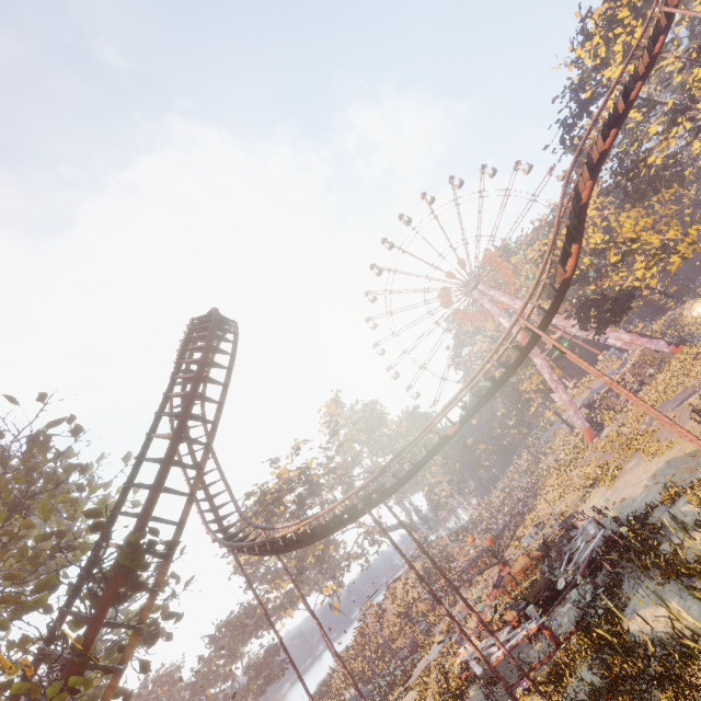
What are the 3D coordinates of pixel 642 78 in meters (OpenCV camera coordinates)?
(16.40, -15.29, 19.69)

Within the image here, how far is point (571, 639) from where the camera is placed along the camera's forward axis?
15211 millimetres

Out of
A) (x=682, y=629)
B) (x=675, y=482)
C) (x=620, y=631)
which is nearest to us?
(x=682, y=629)

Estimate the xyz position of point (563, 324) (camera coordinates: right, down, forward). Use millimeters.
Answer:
(30296, -3660, 49844)

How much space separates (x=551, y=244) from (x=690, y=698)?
13735mm

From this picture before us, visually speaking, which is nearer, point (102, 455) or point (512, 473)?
point (102, 455)

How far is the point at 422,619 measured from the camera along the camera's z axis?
3806 cm

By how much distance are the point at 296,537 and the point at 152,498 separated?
24.5 ft

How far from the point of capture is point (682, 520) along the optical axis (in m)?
14.1

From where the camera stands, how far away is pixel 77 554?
12.5 m

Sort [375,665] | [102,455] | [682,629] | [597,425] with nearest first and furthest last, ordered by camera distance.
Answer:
[682,629] < [102,455] < [375,665] < [597,425]

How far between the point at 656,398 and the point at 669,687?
36768mm

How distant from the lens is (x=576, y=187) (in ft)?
51.6

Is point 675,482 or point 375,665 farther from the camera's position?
point 375,665

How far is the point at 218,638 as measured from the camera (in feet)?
201

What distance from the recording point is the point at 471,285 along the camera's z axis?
59125 millimetres

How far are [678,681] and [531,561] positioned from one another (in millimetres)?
15644

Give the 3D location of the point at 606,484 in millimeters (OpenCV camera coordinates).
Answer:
(19747, 10360, 27062)

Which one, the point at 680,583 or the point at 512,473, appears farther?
the point at 512,473

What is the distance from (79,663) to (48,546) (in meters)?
7.18

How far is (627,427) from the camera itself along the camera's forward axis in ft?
124

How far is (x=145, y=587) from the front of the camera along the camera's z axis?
10.5m

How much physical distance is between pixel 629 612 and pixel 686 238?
36.6m
